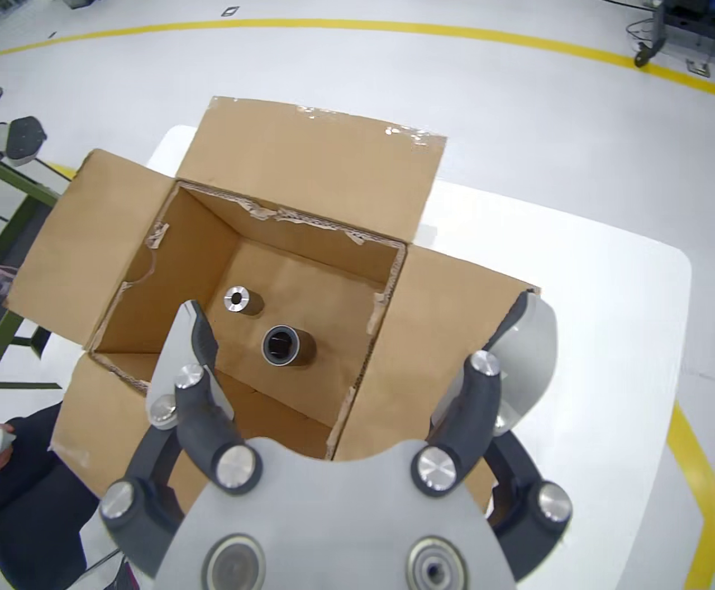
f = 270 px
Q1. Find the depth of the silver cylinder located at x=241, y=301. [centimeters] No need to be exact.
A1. Approximately 38 centimeters

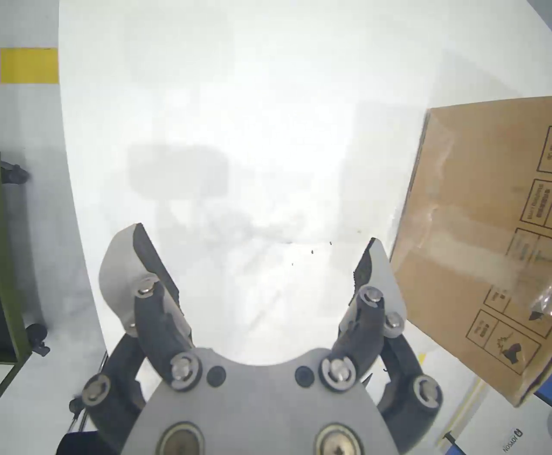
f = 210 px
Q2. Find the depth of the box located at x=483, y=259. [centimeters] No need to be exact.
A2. Approximately 17 centimeters

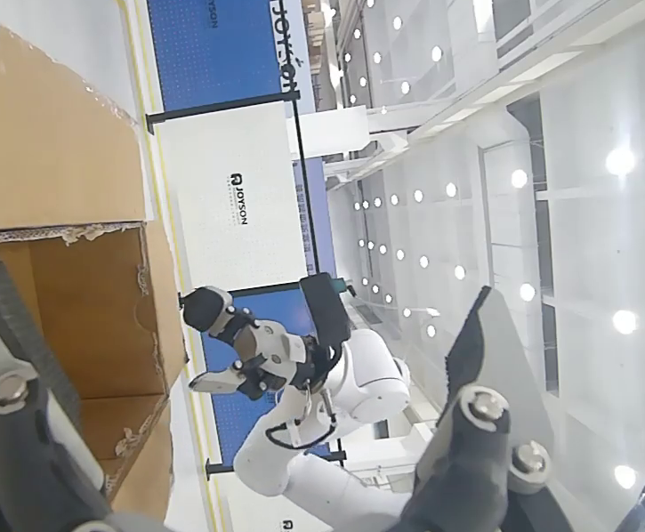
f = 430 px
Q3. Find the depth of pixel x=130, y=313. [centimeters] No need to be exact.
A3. Approximately 49 centimeters

